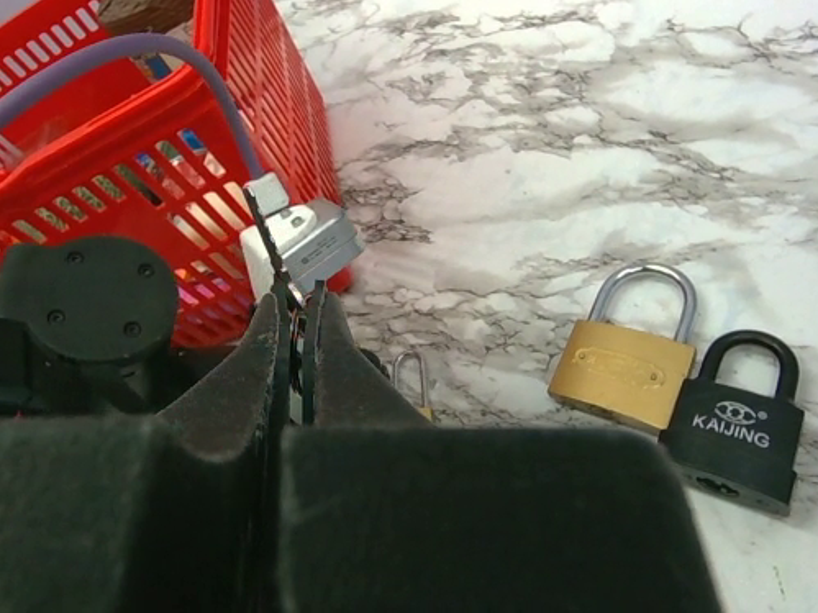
Operator: depth of the brass padlock @ (x=620, y=374)
Don't use digits.
Robot: fourteen inches
Operator: I'm wondering whether the brass padlock @ (x=620, y=374) is less wide than 6 inches. (Y/N)
Robot: Y
Operator: For this image, determine the depth of the black padlock @ (x=730, y=440). Don't use digits.
Robot: twelve inches
